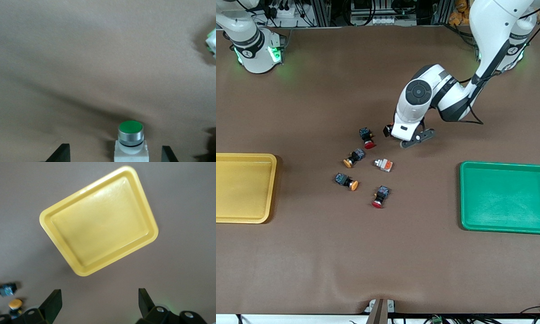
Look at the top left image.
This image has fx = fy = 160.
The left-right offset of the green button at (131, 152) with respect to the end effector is 1.6 centimetres right.
